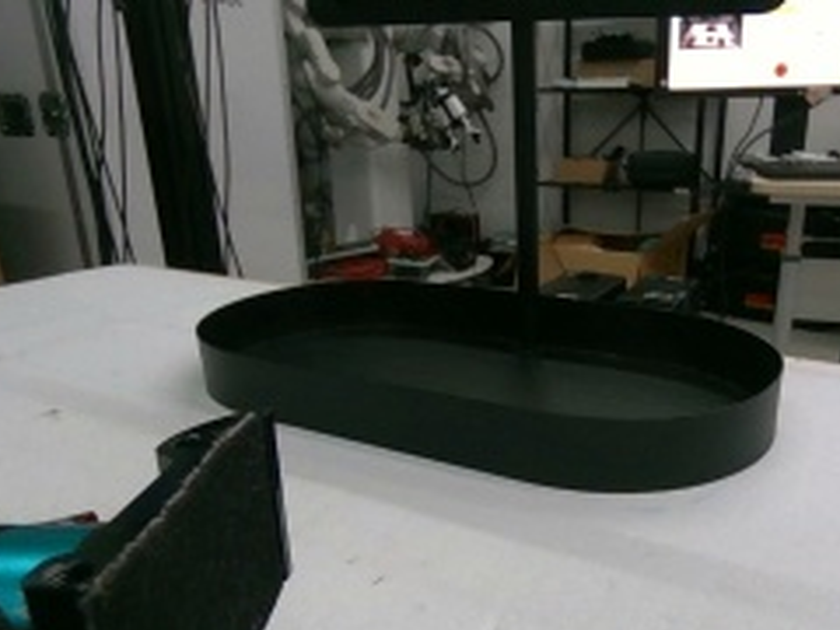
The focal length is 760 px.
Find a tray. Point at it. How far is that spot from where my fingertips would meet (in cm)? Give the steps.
Where the fingertips would meet: pixel (577, 463), depth ≈ 11.2 cm
Tray: pixel (537, 390), depth ≈ 37.6 cm
Forward = object depth - fingertip depth = 37.6 - 11.2 = 26.4 cm
Right of the fingertips ≈ 0.1 cm
Down from the fingertips ≈ -2.1 cm
Distance = √(forward² + right² + down²) = √(26.4² + 0.1² + (-2.1)²) = 26.5 cm
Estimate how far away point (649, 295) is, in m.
1.90
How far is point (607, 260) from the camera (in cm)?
268.9
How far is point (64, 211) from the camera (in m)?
2.06
